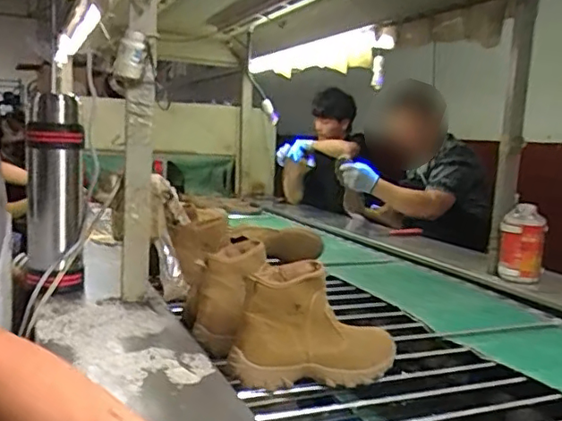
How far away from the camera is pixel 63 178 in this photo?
4.256 feet

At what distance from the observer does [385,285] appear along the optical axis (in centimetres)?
163.6

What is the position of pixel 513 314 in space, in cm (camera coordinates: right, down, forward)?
(52.7, 23.6, 133.5)

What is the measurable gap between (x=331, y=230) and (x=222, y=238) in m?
1.23

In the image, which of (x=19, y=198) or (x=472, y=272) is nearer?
(x=19, y=198)

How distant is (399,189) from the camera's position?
2.52 metres

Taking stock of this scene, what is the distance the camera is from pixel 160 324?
1.09 metres

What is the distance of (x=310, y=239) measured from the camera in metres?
1.86

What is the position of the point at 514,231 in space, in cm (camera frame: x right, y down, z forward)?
(59.0, 5.4, 148.9)

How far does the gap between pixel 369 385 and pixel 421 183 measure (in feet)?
5.31

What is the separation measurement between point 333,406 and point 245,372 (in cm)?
14.1

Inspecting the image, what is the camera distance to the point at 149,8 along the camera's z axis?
1218 millimetres

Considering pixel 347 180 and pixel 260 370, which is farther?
pixel 347 180

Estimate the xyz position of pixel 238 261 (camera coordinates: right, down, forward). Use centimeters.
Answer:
(-7.6, 9.1, 105.2)

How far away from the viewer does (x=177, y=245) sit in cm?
138.0

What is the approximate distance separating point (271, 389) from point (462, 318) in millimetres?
580

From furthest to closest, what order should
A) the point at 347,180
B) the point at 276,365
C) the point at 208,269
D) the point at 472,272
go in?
the point at 347,180 > the point at 472,272 > the point at 208,269 > the point at 276,365

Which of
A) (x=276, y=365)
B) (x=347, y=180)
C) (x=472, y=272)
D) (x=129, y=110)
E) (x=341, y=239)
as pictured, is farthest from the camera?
(x=347, y=180)

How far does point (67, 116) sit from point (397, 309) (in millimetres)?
853

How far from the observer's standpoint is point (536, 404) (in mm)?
904

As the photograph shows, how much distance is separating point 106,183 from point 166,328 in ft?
1.79

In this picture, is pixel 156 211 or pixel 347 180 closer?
pixel 156 211

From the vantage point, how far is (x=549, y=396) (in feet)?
2.98
